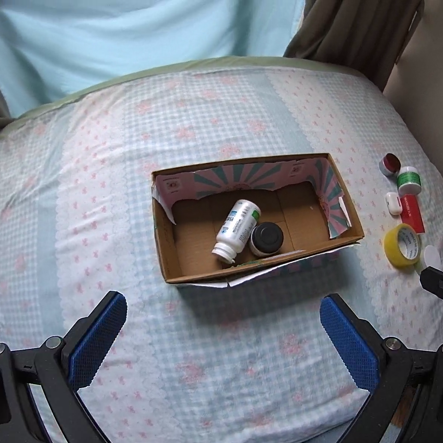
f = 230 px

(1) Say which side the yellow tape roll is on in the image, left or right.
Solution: right
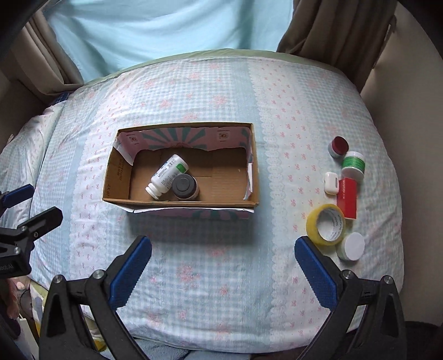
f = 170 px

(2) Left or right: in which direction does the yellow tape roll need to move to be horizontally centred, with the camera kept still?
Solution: left
